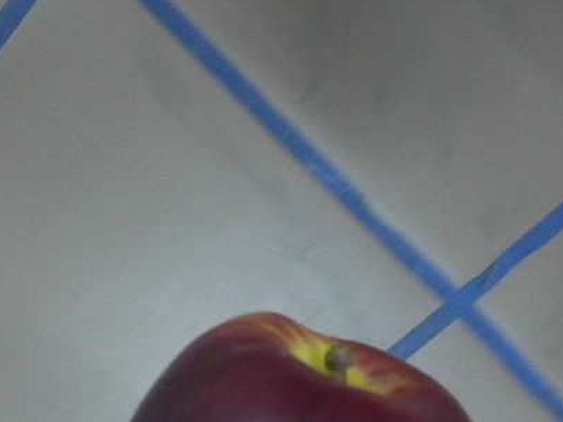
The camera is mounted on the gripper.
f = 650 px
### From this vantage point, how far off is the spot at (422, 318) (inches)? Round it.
Approximately 12 in

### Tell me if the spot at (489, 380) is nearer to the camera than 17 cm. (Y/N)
N

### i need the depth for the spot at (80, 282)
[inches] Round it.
Approximately 12 in

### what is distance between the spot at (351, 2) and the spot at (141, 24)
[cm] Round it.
Approximately 9 cm

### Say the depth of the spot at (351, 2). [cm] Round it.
Approximately 28 cm

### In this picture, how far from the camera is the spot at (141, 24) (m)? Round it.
Approximately 0.28 m

